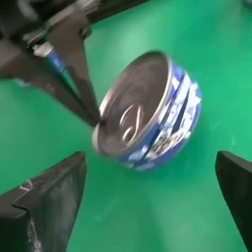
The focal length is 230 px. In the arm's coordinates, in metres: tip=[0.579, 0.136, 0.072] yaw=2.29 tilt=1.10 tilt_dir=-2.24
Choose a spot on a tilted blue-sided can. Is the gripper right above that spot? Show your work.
Tilted blue-sided can: pixel (150, 112)
Spot straight below the gripper: (180, 211)
Error right in the image ≈ -0.003 m
Error up in the image ≈ 0.045 m
Image right, in the arm's axes = (cos(yaw), sin(yaw)) = (cos(2.29), sin(2.29)) = (-0.659, 0.752)
Image up, in the arm's axes = (-sin(yaw), cos(yaw)) = (-0.752, -0.659)
Move = error right * image right + error up * image up = -0.003 * (-0.659, 0.752) + 0.045 * (-0.752, -0.659) = (-0.032, -0.032) m
Goal = tip + move = (0.579, 0.136) + (-0.032, -0.032) = (0.547, 0.104) m
Length of the move = sqrt((-0.032)^2 + (-0.032)^2) = 0.045 m
Lined up (within 0.02 m)? 0.045 >= 0.02, so no
